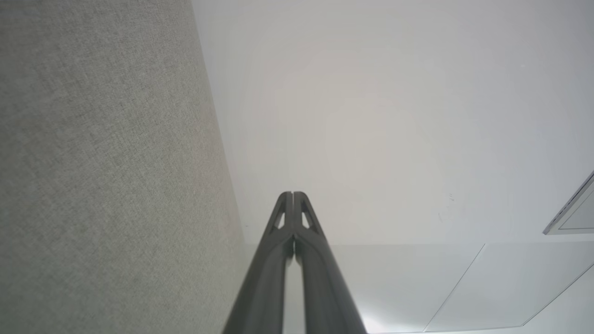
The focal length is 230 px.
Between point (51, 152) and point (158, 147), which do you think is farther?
point (158, 147)

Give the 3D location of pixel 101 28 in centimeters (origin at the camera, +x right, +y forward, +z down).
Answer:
(-13.7, 15.4, -9.3)

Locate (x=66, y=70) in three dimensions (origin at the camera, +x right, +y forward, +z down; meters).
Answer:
(-0.138, 0.130, -0.054)

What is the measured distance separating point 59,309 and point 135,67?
179mm

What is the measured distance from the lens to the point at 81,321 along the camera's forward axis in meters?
0.140

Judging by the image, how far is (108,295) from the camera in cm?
16.0

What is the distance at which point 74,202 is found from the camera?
5.34 inches

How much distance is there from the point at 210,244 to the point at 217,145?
0.514 feet

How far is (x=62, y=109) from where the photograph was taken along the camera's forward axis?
12.8 cm

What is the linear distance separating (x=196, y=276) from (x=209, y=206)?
0.308 ft

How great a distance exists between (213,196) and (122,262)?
185 millimetres

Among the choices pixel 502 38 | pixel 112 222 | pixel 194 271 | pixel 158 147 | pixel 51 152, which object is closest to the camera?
pixel 51 152

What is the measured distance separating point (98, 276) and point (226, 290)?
300 millimetres

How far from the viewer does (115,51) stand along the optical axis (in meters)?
0.166

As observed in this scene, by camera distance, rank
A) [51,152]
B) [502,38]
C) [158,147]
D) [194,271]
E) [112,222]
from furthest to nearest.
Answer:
[502,38]
[194,271]
[158,147]
[112,222]
[51,152]

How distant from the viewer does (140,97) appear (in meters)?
0.194

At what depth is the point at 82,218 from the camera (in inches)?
5.54

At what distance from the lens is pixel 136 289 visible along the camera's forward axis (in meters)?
0.186

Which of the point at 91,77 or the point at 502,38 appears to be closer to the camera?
the point at 91,77

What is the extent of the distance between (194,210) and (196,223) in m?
0.018

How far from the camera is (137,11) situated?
191mm

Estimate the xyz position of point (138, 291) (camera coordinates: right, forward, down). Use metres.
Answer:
(-0.134, 0.190, 0.112)

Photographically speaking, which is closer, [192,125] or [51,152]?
[51,152]
